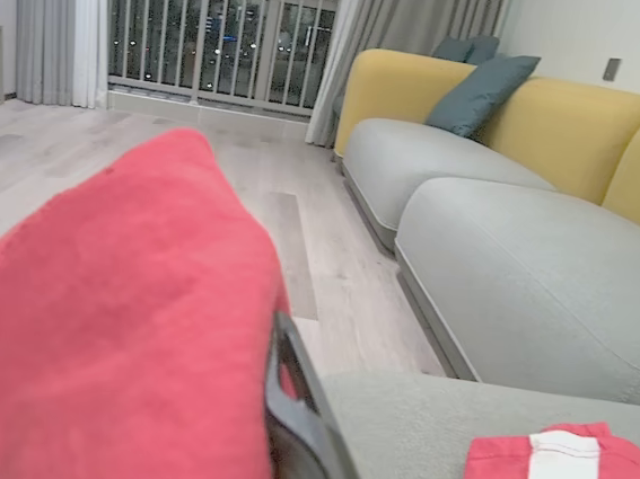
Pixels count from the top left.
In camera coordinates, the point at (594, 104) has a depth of 2.1 m.
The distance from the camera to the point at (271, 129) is 4.1 m.
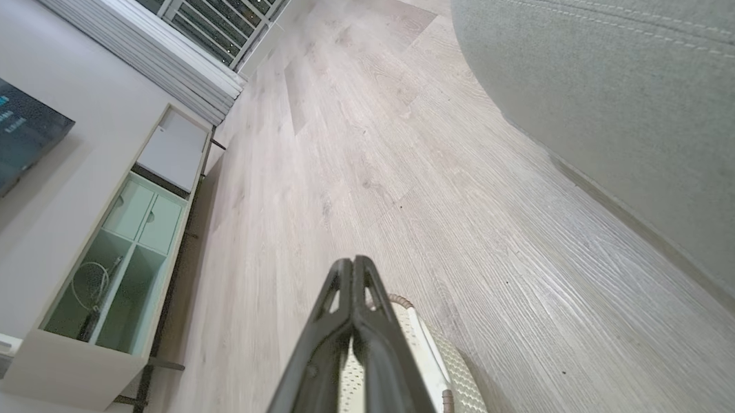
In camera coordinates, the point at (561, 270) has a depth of 0.5 m.
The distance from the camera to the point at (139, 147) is 1.9 m.
